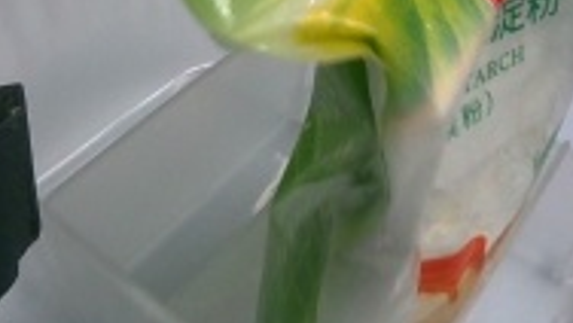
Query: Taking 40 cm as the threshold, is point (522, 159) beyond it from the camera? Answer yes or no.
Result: No.
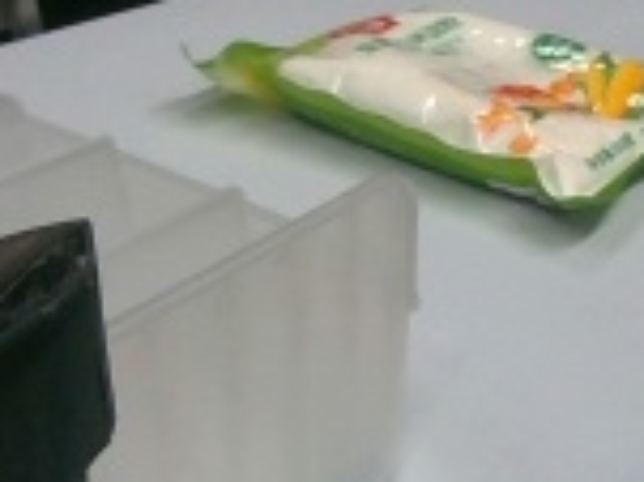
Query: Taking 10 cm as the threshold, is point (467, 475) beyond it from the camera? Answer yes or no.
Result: Yes.
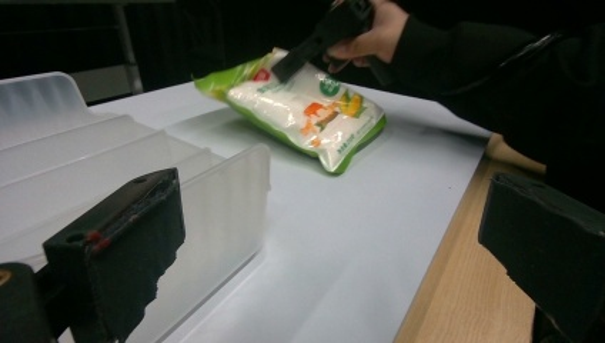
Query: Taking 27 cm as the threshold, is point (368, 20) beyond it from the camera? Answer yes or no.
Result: Yes.
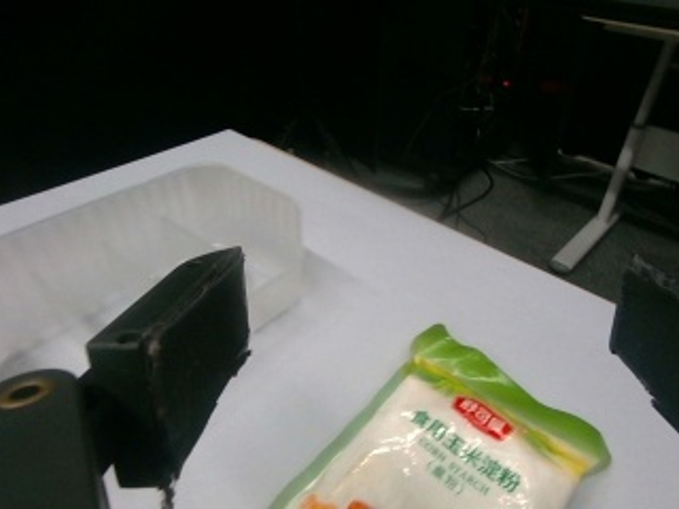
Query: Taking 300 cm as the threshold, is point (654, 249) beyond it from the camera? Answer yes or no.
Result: No.
